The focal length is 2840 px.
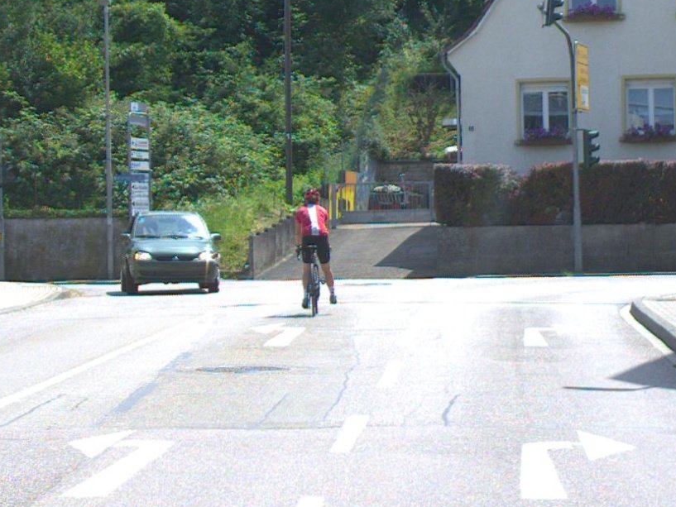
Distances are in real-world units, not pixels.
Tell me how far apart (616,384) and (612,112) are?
4534 cm

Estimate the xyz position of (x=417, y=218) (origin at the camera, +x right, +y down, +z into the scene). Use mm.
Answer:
(2152, -932, 76771)

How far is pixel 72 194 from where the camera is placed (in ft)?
223

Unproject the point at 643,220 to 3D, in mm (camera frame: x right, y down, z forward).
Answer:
(6837, -738, 63785)

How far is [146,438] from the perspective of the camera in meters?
19.0

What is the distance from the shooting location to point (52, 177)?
2680 inches

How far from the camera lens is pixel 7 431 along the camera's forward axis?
1973 centimetres

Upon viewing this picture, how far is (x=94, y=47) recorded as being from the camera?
235ft

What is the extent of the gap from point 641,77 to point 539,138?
113 inches

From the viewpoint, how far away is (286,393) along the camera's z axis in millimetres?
23211

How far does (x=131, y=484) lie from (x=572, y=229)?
48.8m

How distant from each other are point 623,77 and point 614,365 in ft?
142

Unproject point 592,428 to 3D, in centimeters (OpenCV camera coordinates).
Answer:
(180, 123, 2010)

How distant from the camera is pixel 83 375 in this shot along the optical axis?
25.2 metres

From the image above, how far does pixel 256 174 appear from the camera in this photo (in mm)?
75316

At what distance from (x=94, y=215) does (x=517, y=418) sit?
46135 mm

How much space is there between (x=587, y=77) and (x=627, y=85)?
3.28 ft

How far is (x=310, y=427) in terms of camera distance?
20.1m
